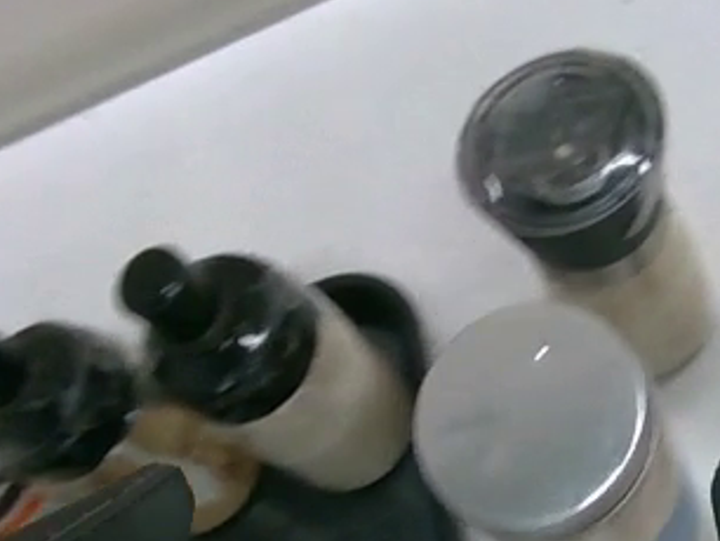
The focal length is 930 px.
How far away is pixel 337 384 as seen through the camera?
13.28 inches

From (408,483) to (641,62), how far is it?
22.2 centimetres

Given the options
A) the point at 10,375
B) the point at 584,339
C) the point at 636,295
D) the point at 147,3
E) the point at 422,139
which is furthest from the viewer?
the point at 147,3

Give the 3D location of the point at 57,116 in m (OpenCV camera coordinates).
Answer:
(-0.182, -0.092, 0.602)

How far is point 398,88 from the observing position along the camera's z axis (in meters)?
0.488

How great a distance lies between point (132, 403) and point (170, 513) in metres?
0.217

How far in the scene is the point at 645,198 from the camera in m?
0.261

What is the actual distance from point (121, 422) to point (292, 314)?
8.2 centimetres

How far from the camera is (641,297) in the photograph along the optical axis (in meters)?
0.308

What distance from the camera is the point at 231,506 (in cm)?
40.3

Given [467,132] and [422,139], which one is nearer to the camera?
[467,132]

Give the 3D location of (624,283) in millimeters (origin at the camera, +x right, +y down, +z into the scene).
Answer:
(87, 4, 298)

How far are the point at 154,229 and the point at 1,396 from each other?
0.197 metres

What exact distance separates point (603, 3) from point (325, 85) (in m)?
0.151

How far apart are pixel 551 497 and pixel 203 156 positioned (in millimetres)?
366

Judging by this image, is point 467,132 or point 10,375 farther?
point 10,375

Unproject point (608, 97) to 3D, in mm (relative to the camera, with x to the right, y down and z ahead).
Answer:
(72, -50, 266)

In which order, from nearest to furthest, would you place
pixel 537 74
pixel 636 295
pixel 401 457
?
1. pixel 537 74
2. pixel 636 295
3. pixel 401 457

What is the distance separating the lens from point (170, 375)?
1.035 feet

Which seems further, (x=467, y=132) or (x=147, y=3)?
(x=147, y=3)

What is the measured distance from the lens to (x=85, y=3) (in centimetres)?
56.3

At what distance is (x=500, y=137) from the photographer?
27.8 cm

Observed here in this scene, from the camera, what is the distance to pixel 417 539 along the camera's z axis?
1.209 feet
